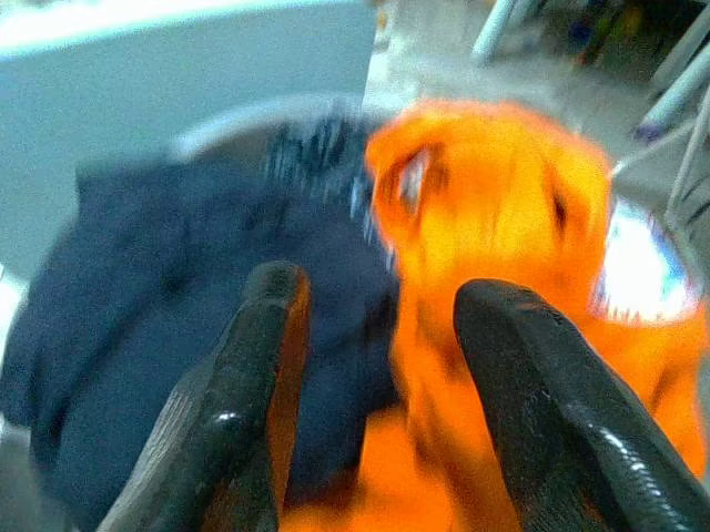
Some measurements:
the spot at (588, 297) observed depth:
19.8 cm.
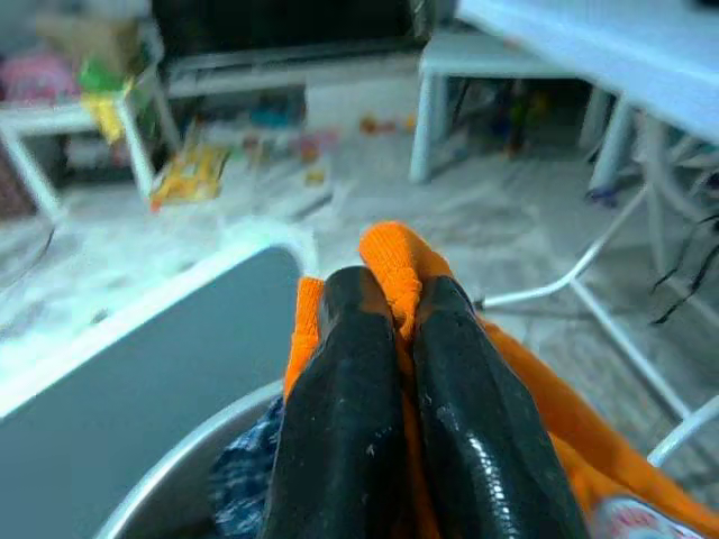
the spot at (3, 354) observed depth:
107.8 cm.
